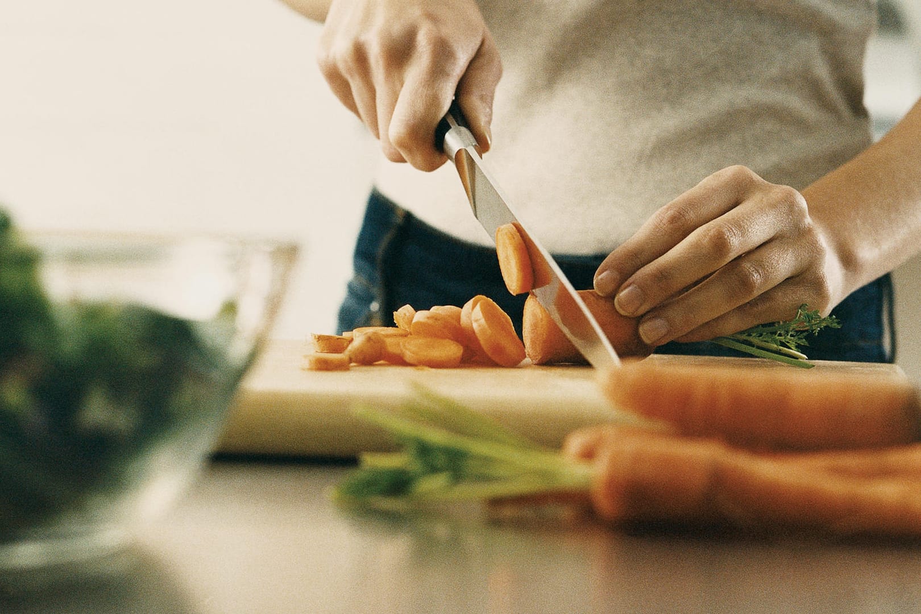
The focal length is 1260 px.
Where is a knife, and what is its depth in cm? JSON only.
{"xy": [505, 215], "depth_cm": 89.6}
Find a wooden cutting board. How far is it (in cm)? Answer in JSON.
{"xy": [489, 391], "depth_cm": 71.4}
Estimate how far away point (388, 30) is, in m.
0.961
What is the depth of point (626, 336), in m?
0.927
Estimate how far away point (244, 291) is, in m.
0.538
